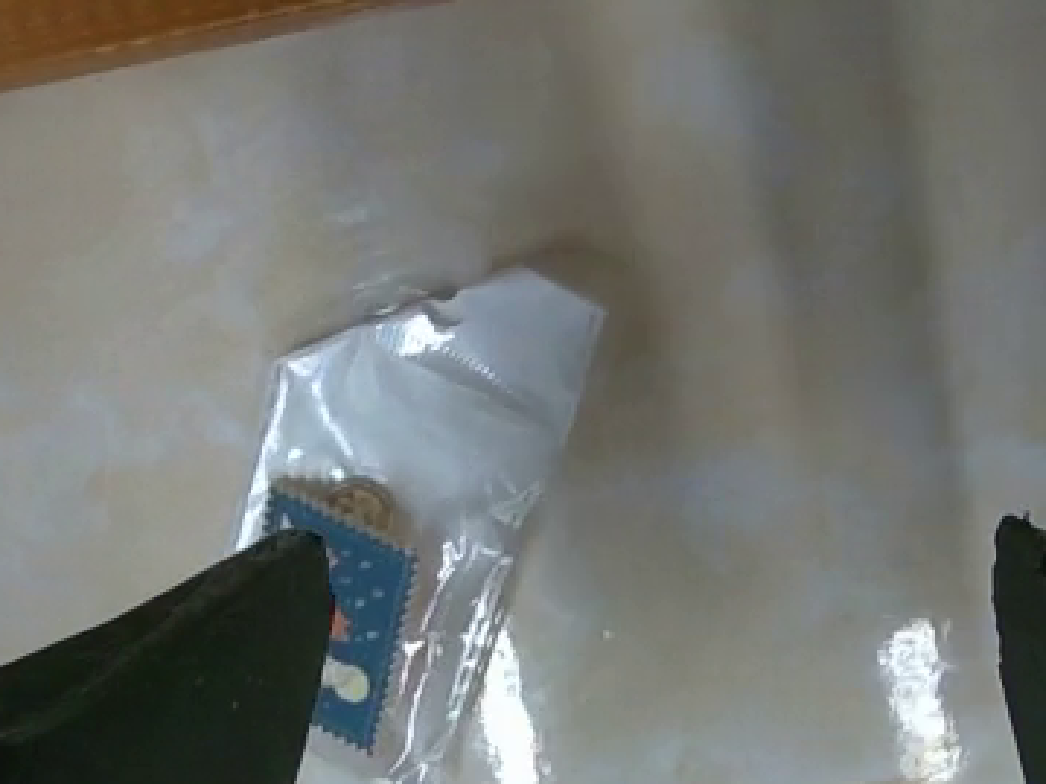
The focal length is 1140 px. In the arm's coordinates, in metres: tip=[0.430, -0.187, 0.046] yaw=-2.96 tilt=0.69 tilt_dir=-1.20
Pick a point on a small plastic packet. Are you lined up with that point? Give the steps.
Small plastic packet: at (415, 429)
Spot straight below the gripper: (683, 503)
Gap right in the picture ≈ -0.042 m
Gap up in the picture ≈ 0.011 m
Picture right, in the arm's axes = (cos(yaw), sin(yaw)) = (cos(-2.96), sin(-2.96)) = (-0.984, -0.181)
Picture up, in the arm's axes = (-sin(yaw), cos(yaw)) = (0.181, -0.984)
Move = gap right * picture right + gap up * picture up = -0.042 * (-0.984, -0.181) + 0.011 * (0.181, -0.984) = (0.043, -0.003) m
Goal = tip + move = (0.430, -0.187) + (0.043, -0.003) = (0.473, -0.190) m
Distance to move = sqrt(0.043^2 + (-0.003)^2) = 0.043 m
Lined up (within 0.02 m)? 0.043 >= 0.02, so no
